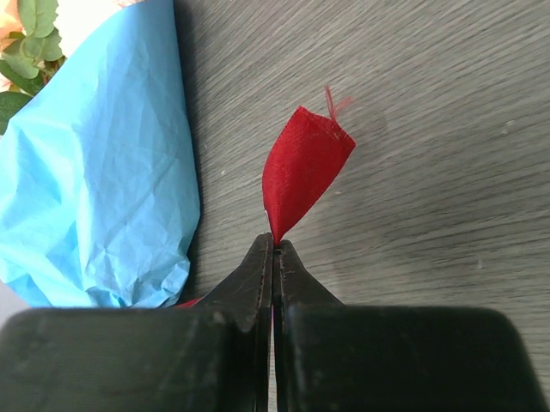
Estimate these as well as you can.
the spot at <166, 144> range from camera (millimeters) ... 215
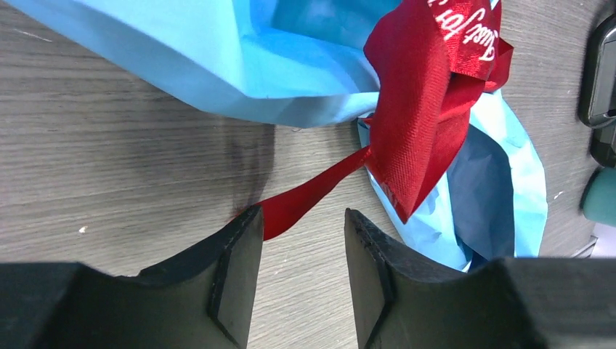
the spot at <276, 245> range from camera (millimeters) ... 185
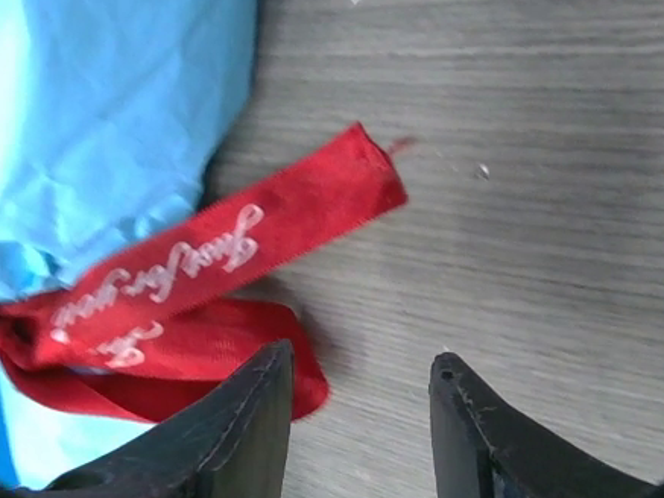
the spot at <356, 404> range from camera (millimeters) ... 211
